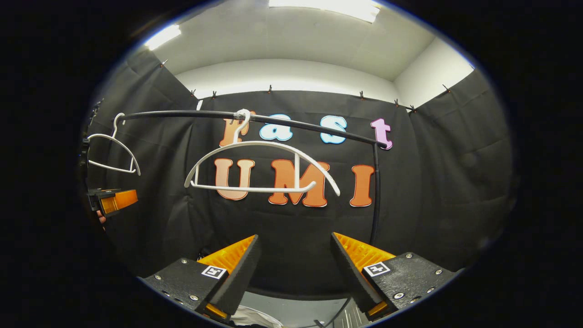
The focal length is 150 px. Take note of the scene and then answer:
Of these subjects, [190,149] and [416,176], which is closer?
[416,176]

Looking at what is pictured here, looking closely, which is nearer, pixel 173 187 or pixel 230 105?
pixel 173 187

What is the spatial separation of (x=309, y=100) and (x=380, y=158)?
0.807m

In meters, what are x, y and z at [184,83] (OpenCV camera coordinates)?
(-1.388, -1.219, 1.168)

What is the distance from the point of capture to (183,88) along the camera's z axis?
919 millimetres

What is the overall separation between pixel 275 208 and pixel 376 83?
236.9cm

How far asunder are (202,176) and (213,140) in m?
0.362

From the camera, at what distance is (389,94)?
1.526 meters

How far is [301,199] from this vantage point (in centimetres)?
93.1

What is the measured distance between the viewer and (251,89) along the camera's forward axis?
1336 millimetres

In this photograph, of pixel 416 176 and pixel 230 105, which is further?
pixel 230 105

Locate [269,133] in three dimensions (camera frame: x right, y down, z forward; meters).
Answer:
(-0.178, -0.294, 1.069)

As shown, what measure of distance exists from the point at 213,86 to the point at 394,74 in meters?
2.783

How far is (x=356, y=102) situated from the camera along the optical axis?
3.727ft

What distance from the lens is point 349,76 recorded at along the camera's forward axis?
5.380ft

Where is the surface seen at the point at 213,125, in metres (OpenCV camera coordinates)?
(-0.723, -0.437, 1.135)

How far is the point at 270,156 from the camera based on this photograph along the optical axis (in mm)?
1050

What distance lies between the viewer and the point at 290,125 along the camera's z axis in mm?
359

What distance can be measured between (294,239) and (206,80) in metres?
2.224

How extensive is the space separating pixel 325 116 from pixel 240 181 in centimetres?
87.8

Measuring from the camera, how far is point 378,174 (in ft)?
1.321
